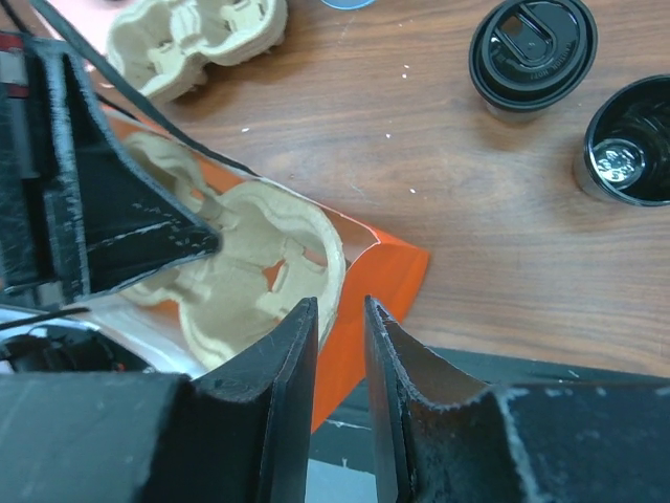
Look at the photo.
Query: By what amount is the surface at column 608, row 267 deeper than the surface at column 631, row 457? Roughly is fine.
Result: 35 centimetres
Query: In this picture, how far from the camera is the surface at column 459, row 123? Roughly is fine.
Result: 42 centimetres
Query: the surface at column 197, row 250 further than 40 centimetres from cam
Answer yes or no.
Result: no
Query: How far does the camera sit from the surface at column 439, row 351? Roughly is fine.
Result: 43 centimetres
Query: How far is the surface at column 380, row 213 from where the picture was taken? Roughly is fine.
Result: 45 centimetres
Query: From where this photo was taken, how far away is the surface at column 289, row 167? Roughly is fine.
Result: 48 centimetres
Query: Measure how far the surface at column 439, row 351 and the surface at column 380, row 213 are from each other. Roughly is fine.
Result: 16 centimetres
